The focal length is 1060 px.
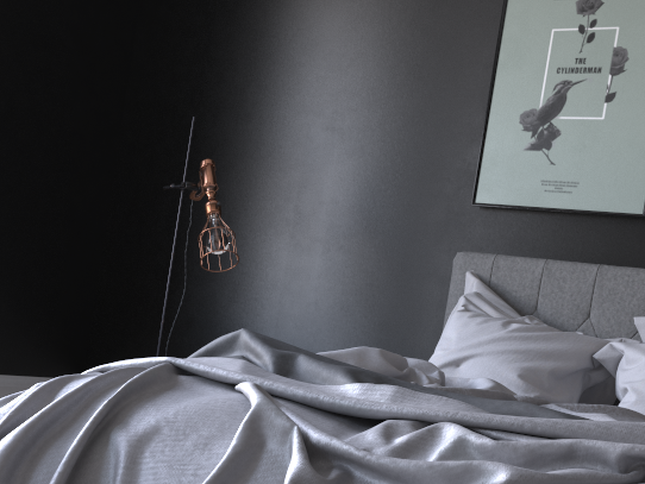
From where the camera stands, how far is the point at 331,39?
5.57 metres

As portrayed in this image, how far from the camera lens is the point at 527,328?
164 inches

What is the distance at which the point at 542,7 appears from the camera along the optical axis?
4.94 meters

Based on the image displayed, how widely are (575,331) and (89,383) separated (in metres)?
2.51

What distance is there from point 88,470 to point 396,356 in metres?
1.41

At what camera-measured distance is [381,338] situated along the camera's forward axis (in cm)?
516

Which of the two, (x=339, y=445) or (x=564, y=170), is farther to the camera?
(x=564, y=170)

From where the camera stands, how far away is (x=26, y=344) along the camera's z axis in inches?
227

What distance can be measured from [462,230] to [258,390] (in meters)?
2.82

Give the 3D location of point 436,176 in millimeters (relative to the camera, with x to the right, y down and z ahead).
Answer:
(538, -307, 5139)

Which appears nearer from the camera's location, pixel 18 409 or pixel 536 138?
pixel 18 409

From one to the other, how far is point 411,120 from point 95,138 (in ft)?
6.34

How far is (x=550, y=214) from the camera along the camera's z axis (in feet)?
15.8

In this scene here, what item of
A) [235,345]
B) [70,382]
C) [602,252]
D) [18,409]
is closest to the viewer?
[18,409]

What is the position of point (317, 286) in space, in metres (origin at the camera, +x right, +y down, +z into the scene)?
(-0.03, 0.23, 5.40)

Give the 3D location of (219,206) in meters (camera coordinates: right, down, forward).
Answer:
(-0.47, -0.16, 4.83)

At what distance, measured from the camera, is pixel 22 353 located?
5.74 metres

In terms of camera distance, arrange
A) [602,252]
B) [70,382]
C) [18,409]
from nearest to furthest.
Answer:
[18,409], [70,382], [602,252]

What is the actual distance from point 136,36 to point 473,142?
232 centimetres

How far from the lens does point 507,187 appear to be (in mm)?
4885

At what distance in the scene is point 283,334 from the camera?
5459 millimetres

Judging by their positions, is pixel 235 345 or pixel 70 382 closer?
pixel 70 382

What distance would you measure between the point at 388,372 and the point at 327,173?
7.27 feet
